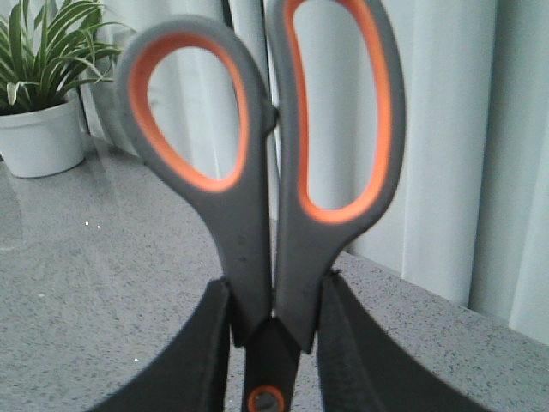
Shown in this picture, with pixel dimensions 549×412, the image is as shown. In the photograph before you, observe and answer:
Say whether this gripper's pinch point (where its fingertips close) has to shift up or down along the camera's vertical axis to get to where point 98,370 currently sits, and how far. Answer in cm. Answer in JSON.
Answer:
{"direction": "down", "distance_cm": 13.3}

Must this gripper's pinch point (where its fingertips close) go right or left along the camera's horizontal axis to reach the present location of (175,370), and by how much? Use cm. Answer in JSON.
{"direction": "left", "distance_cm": 1.8}

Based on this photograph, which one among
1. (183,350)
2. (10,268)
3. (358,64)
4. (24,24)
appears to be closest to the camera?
(183,350)

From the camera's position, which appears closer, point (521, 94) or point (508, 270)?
point (521, 94)

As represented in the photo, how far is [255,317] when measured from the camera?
103 millimetres

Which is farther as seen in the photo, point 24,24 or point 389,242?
point 24,24

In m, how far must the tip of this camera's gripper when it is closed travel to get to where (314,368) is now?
0.30

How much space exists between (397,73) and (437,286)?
41.9 cm

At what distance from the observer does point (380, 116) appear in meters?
0.10

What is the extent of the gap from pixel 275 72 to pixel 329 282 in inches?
2.08

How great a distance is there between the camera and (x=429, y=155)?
402 mm

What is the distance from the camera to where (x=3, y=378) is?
39.9 centimetres

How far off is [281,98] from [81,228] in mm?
639

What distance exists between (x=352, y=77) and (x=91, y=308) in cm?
40.0

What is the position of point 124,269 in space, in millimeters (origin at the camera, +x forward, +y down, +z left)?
(546, 94, 198)

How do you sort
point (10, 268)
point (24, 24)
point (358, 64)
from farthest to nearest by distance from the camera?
point (24, 24) > point (10, 268) > point (358, 64)

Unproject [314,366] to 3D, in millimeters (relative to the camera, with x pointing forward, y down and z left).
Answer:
(391, 156, -34)

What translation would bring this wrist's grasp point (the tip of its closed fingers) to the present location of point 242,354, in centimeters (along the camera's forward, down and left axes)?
(28.3, 11.7, 3.4)

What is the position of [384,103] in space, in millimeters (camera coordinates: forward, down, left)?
(97, -22, -25)

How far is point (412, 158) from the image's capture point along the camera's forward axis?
1.353ft

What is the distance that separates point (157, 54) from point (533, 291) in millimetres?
415

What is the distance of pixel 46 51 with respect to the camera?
30.65 inches

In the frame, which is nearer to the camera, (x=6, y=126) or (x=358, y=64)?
(x=358, y=64)

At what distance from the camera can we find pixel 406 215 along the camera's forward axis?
0.45 metres

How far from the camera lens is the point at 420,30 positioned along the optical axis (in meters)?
0.36

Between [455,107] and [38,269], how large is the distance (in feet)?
1.77

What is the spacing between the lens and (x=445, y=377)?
36.9 cm
